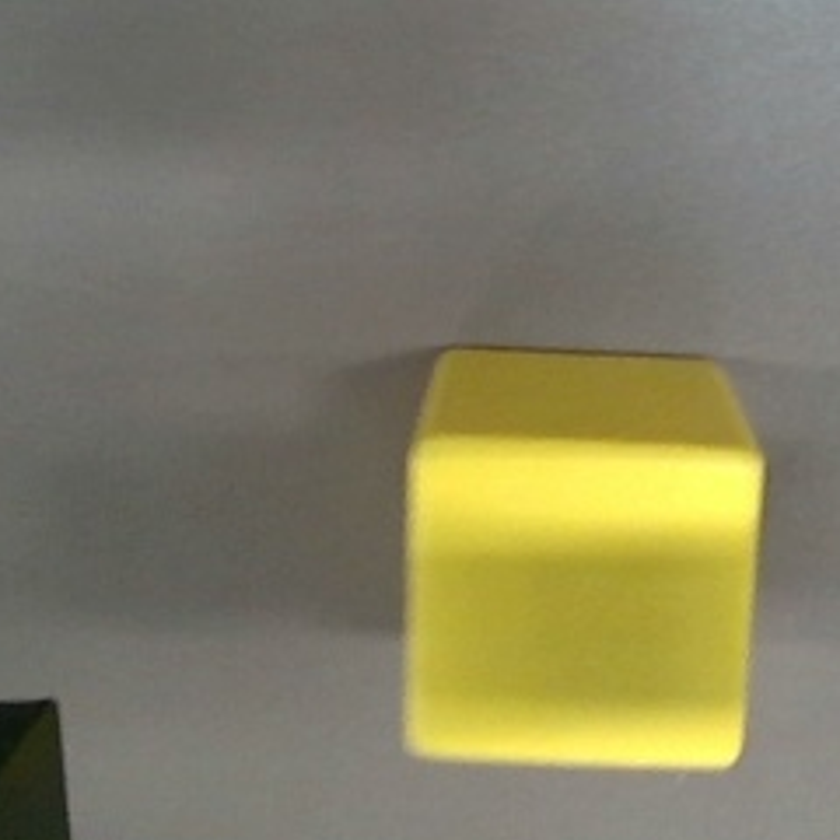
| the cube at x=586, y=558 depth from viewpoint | 0.192m |
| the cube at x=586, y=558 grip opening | 0.050m |
